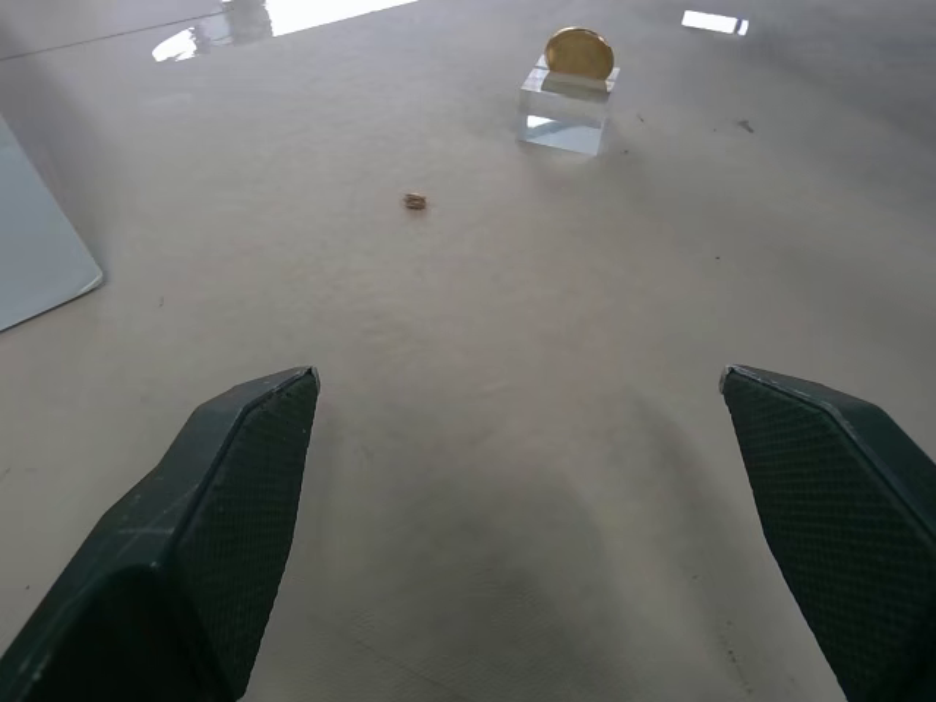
Roughly how long would you say the gold coin at 576,51 is (centimeters)? Digits only.

2.3

What is the depth value of the gold coin at 576,51 (centimeters)? Digits only.

19.9

